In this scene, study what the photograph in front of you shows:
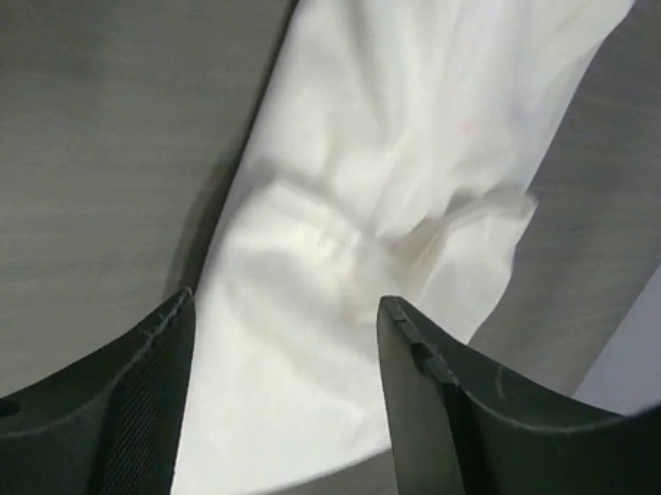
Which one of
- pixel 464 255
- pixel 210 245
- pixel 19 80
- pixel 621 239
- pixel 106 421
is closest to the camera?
pixel 106 421

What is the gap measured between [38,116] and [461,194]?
210mm

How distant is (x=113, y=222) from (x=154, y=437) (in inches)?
5.03

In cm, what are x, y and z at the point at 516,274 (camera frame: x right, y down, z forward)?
(14.3, 2.0, 44.7)

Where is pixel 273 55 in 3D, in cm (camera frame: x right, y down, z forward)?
(-2.2, -7.3, 21.3)

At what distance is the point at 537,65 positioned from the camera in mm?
298

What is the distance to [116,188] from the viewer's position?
0.203 meters

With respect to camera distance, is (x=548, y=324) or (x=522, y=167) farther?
(x=548, y=324)

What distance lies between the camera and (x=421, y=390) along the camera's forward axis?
0.100 m

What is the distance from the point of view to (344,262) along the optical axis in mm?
272

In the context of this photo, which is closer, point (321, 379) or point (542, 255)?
point (321, 379)

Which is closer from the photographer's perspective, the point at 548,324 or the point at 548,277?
the point at 548,277

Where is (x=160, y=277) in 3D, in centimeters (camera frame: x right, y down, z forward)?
(-7.2, 1.3, 23.9)

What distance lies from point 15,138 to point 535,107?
0.262 meters

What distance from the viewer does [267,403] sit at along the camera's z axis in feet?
0.962

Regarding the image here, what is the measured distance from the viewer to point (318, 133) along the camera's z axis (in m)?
0.230

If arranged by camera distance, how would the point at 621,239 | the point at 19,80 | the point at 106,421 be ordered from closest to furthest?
the point at 106,421 → the point at 19,80 → the point at 621,239

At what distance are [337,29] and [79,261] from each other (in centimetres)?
13.0

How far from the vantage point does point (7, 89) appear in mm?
163

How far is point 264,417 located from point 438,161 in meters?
0.158

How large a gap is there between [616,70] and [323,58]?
25.0cm

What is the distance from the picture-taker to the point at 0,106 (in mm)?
165

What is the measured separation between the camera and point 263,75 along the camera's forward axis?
0.705 ft
